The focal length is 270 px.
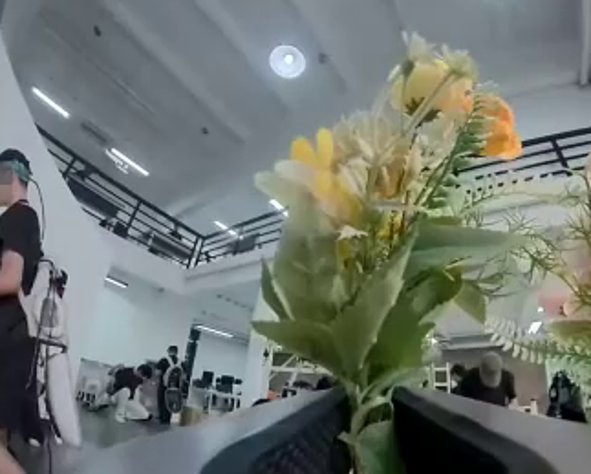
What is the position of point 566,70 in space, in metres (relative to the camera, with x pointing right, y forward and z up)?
(3.895, 2.585, 2.720)

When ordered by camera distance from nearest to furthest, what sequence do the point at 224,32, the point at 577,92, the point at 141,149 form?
the point at 577,92 < the point at 224,32 < the point at 141,149

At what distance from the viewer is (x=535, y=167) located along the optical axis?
2.380 m

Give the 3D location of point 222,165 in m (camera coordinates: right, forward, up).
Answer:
(-1.853, 6.986, 1.773)

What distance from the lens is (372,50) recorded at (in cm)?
419.5

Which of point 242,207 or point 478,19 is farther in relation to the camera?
point 242,207

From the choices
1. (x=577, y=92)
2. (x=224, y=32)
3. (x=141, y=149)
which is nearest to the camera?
(x=577, y=92)

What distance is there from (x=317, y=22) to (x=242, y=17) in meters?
1.324

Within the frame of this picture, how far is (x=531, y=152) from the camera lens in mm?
2464

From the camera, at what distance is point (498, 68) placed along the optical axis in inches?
133.37

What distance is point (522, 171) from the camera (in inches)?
97.76

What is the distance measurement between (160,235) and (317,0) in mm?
4987

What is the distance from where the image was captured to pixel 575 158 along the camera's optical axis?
212.3cm

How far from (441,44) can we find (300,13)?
238.7cm

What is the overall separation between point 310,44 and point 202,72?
226.2cm

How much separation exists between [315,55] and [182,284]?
485.1cm

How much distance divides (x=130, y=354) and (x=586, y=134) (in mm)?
8029

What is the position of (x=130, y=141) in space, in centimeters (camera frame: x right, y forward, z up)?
(-423.2, 672.2, 239.1)

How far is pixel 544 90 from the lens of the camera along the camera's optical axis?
9.190ft

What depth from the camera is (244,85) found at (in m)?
5.387

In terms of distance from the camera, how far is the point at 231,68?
5.138 meters

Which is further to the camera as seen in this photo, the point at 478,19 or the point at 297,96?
the point at 297,96

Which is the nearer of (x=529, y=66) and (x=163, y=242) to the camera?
(x=529, y=66)
